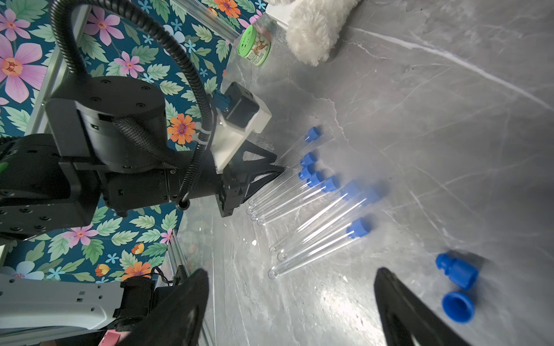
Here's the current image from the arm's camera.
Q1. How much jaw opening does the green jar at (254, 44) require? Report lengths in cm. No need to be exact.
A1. About 7 cm.

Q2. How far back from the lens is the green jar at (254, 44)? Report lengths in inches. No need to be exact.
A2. About 17 in.

